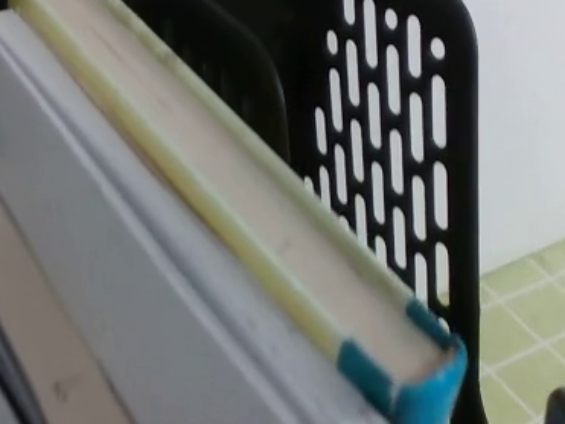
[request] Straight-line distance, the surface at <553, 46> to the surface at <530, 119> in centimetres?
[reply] 5.0 cm.
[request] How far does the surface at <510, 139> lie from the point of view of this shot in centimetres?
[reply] 56.9 cm.
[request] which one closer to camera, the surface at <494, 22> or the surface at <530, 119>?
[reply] The surface at <494, 22>.
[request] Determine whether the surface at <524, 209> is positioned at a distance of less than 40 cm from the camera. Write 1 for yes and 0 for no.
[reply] 0
